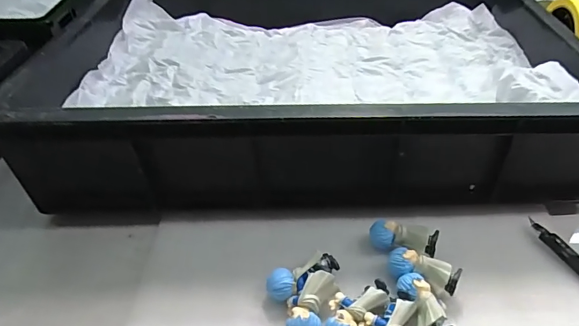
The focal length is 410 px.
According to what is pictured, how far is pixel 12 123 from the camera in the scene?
36.0 centimetres

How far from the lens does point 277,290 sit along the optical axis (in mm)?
339

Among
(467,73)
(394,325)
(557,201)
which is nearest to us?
(394,325)

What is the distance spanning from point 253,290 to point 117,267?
0.432 ft

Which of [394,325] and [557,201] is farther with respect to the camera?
[557,201]

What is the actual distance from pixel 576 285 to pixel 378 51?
376 mm

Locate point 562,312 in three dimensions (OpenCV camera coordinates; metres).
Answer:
(0.233, 0.126, 0.320)

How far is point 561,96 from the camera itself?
0.383 meters

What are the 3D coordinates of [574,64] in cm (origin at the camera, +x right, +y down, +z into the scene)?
(30.5, -10.6, 41.7)

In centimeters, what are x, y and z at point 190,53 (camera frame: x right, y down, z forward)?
(-12.8, -14.5, 58.2)

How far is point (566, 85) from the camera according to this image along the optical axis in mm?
395

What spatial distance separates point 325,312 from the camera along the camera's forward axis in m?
0.329

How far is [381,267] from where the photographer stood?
0.377m

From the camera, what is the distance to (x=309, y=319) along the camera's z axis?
1.023 ft

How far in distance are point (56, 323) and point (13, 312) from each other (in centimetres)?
4.4

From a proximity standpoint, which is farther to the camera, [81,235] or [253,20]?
[253,20]

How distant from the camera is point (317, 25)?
0.651 meters

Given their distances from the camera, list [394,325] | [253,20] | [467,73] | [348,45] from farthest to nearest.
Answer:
[253,20], [348,45], [467,73], [394,325]

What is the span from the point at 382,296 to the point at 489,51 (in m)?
0.406

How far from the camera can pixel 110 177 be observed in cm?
43.3

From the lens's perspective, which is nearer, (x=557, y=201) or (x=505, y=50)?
(x=557, y=201)

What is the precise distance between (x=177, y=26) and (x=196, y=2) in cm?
7.3

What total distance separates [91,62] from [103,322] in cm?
31.9
